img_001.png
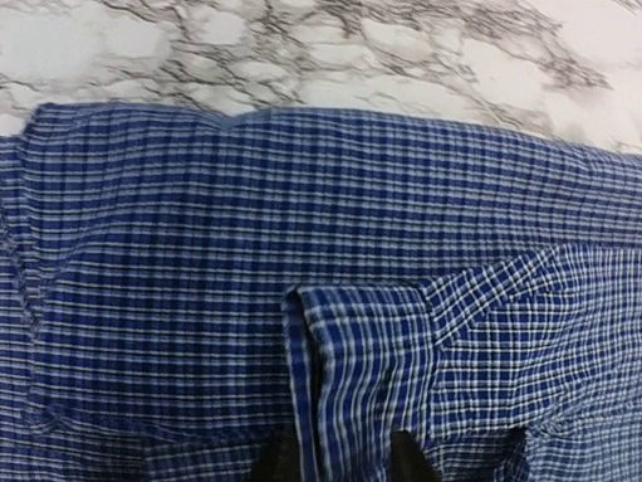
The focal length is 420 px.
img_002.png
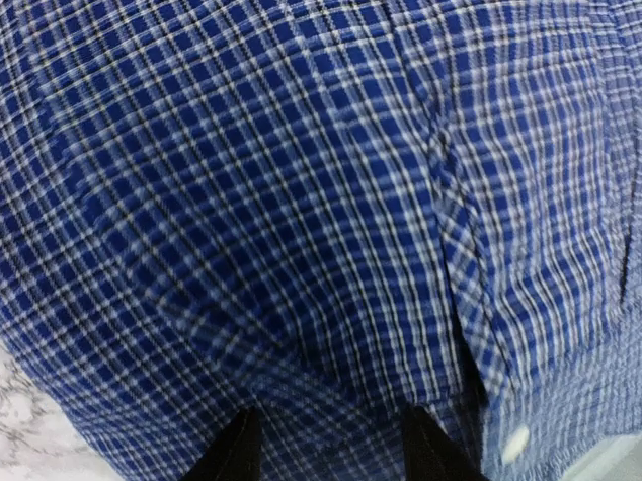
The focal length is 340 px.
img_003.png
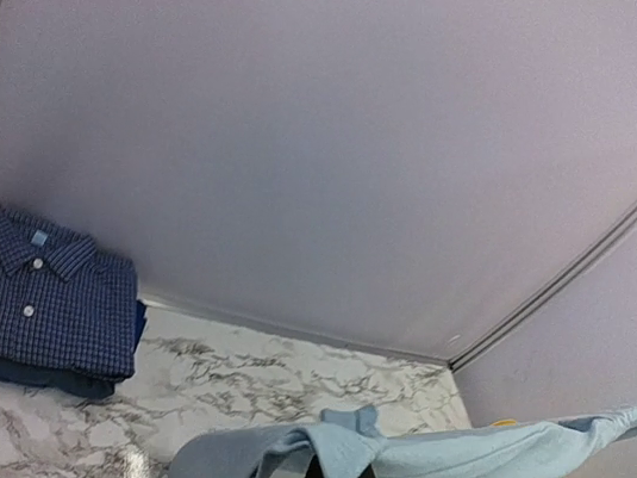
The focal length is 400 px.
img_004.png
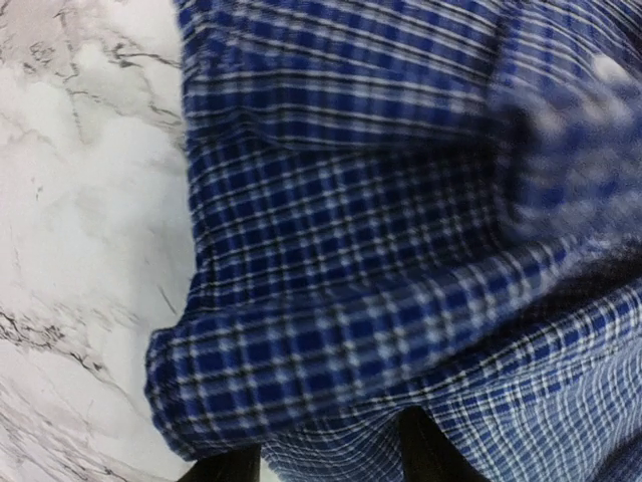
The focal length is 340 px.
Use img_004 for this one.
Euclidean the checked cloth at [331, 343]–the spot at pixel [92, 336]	8.5 cm
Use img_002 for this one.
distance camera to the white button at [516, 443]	12.7 cm
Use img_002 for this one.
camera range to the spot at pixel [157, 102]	8.0 cm
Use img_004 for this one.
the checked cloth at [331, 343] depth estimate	6.7 cm
